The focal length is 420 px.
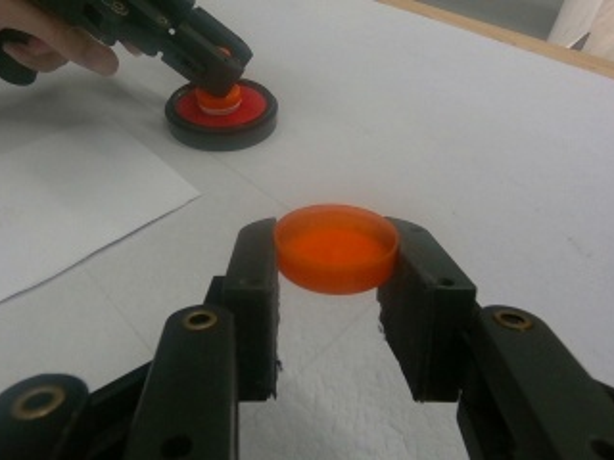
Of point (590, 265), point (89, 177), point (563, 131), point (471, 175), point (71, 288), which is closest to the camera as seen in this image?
point (71, 288)

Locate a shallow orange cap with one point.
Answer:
[336,246]

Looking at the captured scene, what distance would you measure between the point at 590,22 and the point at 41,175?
2048 millimetres

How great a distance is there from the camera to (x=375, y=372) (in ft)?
0.500

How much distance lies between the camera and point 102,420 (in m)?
0.061

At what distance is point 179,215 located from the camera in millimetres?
203

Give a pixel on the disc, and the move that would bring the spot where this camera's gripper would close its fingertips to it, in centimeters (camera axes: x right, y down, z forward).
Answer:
(221, 114), offset (-5.6, -7.5, 13.3)

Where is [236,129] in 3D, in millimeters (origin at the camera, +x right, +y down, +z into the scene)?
(-40, -58, 238)

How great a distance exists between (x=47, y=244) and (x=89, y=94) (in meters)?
0.141

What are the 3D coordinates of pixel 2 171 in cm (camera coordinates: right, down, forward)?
(-16.5, -3.2, 21.8)

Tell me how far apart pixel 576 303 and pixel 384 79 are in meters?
0.207

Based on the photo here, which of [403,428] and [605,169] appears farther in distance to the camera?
[605,169]

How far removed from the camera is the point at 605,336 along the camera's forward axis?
16.9 centimetres

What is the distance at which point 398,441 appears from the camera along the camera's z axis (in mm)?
136

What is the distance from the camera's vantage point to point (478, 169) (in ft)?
0.799

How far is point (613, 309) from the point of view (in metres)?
0.178

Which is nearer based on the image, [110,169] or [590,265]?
[590,265]

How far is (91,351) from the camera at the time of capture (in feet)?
0.494

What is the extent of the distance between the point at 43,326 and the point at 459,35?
1.303ft
